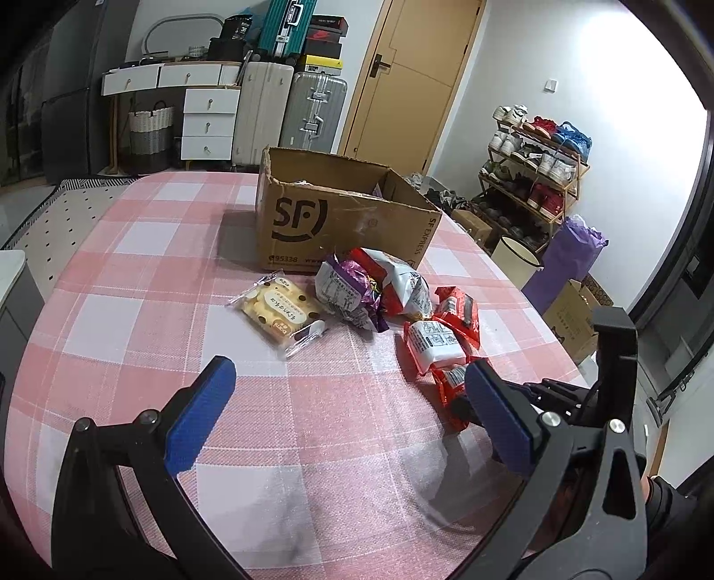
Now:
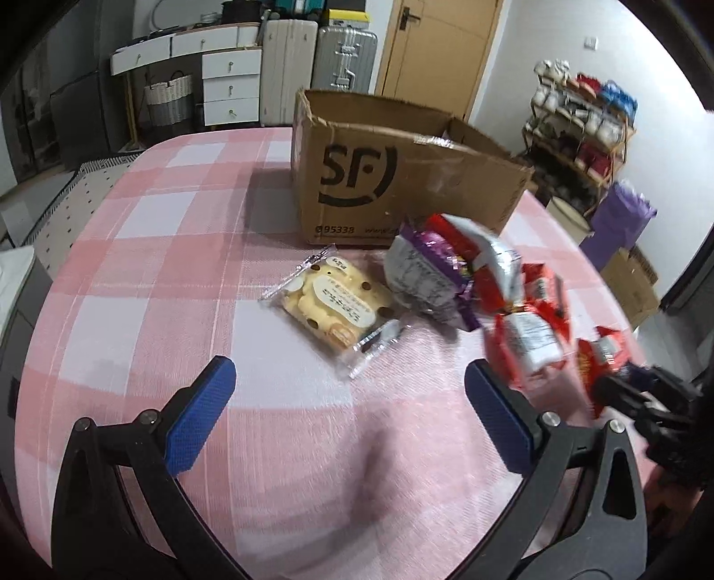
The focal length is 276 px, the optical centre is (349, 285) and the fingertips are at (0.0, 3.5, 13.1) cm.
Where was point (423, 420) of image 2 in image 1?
[343, 394]
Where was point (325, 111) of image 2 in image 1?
[283, 168]
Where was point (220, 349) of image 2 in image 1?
[196, 338]
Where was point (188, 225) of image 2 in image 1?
[173, 249]
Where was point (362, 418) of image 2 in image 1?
[295, 387]
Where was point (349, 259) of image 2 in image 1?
[292, 280]
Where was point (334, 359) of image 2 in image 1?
[277, 346]
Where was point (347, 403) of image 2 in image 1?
[284, 375]
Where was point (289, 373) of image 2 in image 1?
[245, 353]
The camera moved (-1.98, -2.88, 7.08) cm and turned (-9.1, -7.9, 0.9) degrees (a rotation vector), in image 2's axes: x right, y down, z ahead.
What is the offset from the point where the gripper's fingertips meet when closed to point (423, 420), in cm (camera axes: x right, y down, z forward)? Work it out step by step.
Same point in image 1: (343, 394)
Lens distortion: too large to triangulate
Estimated depth ≈ 14.4 cm
Right of the camera ≈ 4.4 cm
Down from the camera ≈ 8.0 cm
Offset = (right, down, depth) − fingertips = (4.4, 8.0, 14.4) − (0.0, 3.5, 13.1) = (4.4, 4.5, 1.3) cm
If I closed now, would that point be between the fingertips? no
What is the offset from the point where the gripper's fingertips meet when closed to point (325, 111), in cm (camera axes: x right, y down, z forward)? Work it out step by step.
Same point in image 1: (283, 168)
Lens distortion: too large to triangulate
Estimated depth ≈ 26.4 cm
Right of the camera ≈ -2.7 cm
Down from the camera ≈ -19.5 cm
Offset = (right, down, depth) − fingertips = (-2.7, -19.5, 26.4) − (0.0, 3.5, 13.1) = (-2.7, -23.0, 13.3) cm
If I closed now, would that point be between the fingertips? no
